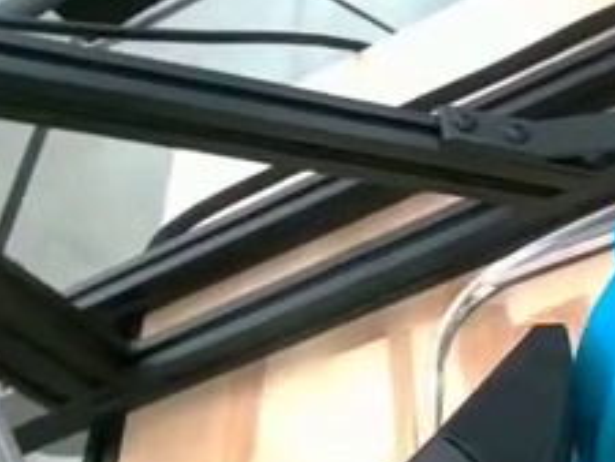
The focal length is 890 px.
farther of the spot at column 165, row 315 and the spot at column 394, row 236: spot at column 165, row 315
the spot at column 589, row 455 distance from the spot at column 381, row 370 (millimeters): 274
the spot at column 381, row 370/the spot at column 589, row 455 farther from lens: spot at column 381, row 370
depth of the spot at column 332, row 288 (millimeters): 378
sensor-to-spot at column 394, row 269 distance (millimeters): 359
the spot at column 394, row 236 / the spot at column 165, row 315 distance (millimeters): 135
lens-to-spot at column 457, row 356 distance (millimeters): 338
